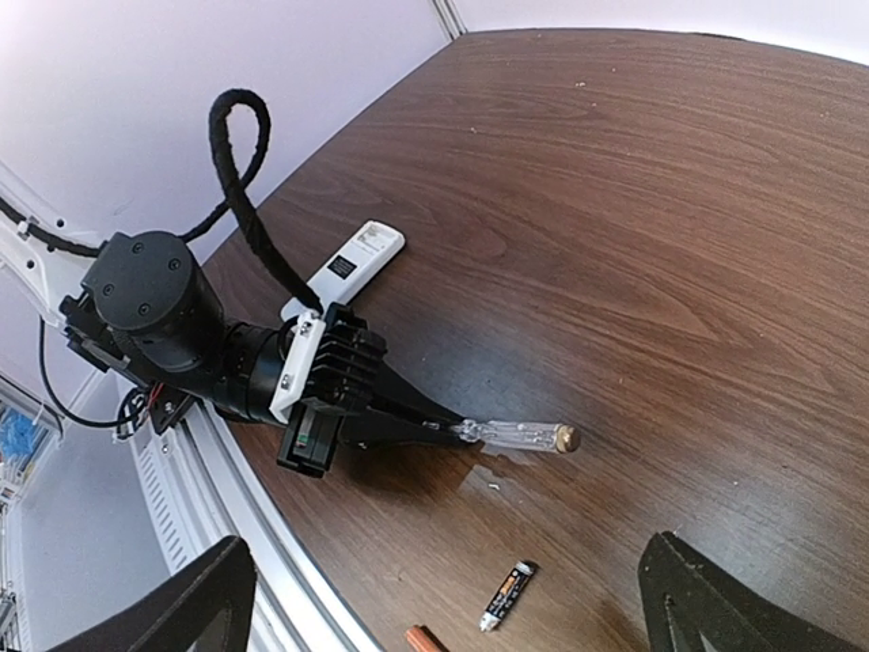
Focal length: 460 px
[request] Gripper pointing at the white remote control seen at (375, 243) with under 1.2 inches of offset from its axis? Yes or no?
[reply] No.
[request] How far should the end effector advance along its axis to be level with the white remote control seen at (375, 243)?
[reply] 35.1 centimeters.
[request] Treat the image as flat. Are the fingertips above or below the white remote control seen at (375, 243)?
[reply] Below.
